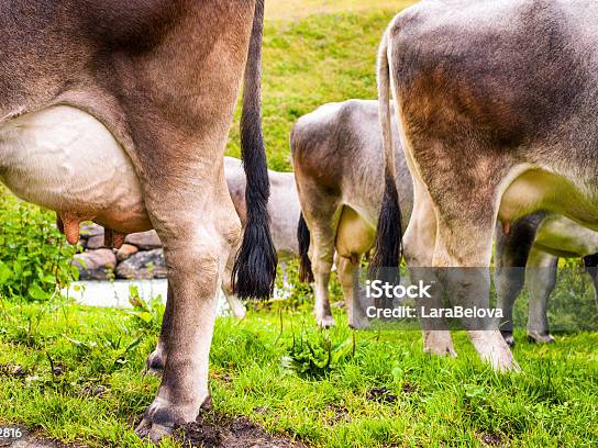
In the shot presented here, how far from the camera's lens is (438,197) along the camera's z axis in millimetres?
4402

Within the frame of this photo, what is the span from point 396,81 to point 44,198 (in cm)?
231

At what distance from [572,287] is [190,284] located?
6148 mm

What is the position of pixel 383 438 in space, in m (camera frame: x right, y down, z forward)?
(0.34, 0.88, 3.14)

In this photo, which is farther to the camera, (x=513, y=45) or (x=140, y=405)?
(x=513, y=45)

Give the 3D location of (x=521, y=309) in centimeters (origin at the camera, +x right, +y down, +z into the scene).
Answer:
(241, 92, 833)

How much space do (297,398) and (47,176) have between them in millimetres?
1496

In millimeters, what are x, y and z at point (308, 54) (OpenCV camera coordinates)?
(300, -5468, 24722)

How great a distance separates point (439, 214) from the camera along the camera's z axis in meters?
4.46

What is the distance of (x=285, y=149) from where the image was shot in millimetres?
17357

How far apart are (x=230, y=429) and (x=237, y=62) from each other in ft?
5.09

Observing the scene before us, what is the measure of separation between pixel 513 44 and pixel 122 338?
2756 millimetres

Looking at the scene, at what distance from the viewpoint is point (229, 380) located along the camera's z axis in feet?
12.6

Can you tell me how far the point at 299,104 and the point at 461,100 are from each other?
52.7 ft

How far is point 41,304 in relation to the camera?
19.0ft

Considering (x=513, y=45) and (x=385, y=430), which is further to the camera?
(x=513, y=45)

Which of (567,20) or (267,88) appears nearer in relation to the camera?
(567,20)

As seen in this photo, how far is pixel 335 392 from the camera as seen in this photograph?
363cm

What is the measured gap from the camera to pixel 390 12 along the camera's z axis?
27482mm

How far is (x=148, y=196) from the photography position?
320 cm

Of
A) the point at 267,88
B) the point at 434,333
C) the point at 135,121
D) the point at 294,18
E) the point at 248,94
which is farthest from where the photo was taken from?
the point at 294,18

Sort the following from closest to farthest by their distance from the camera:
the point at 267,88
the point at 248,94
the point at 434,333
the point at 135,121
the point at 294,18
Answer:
the point at 135,121, the point at 248,94, the point at 434,333, the point at 267,88, the point at 294,18

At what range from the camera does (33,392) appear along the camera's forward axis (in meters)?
3.45
